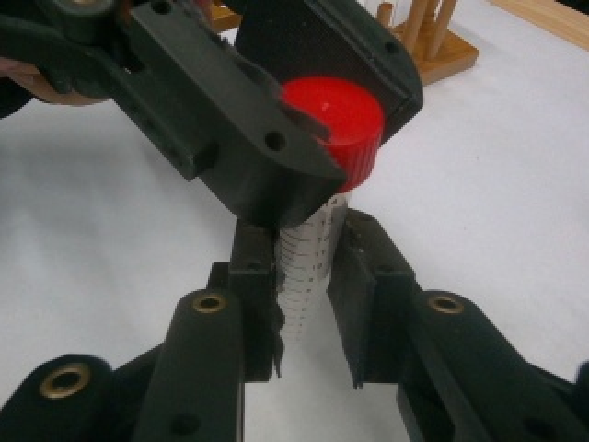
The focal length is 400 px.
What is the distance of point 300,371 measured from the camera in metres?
0.198

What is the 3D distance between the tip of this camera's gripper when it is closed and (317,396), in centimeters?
11.0

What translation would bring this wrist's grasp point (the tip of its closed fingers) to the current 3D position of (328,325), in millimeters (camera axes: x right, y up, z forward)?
(17, -46, 100)

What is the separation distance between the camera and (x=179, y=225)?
0.246m

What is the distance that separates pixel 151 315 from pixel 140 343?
0.016 meters

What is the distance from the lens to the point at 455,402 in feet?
0.184

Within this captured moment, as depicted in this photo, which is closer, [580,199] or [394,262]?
[394,262]

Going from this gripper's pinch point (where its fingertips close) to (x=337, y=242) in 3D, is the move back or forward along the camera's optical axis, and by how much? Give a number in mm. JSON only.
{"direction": "back", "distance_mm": 20}

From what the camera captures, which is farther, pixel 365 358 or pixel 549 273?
pixel 549 273

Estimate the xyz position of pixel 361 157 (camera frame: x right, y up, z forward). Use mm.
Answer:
(11, 10, 66)

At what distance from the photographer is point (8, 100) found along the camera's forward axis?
0.523 feet

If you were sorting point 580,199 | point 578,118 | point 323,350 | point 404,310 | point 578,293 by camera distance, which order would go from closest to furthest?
1. point 404,310
2. point 323,350
3. point 578,293
4. point 580,199
5. point 578,118

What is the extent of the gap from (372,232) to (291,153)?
0.038m

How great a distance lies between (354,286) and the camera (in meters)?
0.083

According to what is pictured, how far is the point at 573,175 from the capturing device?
27.9 centimetres

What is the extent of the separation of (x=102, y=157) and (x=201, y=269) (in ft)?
0.405

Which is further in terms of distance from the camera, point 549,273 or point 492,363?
point 549,273

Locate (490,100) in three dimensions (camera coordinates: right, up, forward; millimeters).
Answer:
(152, 94, 323)

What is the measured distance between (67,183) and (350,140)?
0.260 metres

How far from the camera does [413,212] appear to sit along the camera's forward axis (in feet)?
0.844

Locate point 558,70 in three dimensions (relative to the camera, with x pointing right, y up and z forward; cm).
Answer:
(21.8, 12.4, 34.7)

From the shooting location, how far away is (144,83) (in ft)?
0.217

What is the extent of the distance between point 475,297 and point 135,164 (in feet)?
0.760

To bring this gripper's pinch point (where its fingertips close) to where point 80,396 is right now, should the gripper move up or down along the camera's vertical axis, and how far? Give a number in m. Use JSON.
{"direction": "down", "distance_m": 0.016}

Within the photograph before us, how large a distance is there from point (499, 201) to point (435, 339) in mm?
229

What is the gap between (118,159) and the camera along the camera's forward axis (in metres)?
0.277

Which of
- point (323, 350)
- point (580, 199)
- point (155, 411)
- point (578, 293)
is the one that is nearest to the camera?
point (155, 411)
